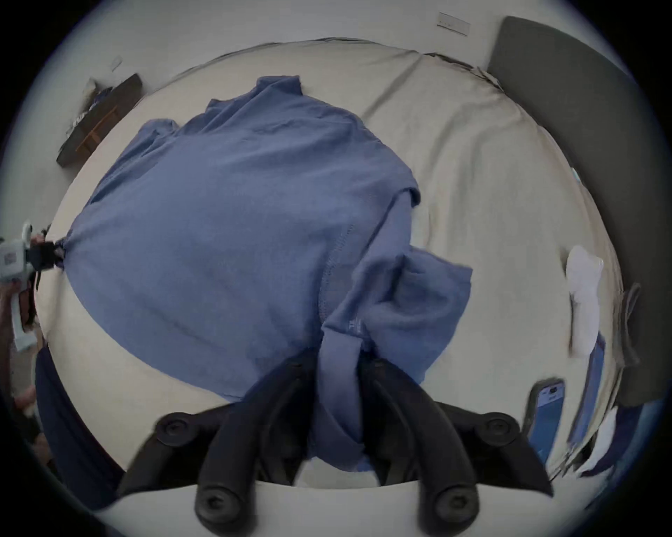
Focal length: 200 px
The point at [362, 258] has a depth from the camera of 12.0 cm.
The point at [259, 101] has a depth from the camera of 17.4 cm.
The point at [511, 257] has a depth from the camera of 13.5 cm.
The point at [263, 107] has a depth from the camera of 17.6 cm.
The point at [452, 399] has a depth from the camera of 10.1 cm.
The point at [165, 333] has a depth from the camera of 10.8 cm.
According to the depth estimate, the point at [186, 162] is 14.9 cm from the camera.
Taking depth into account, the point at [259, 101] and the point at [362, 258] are 23.2 cm apart.
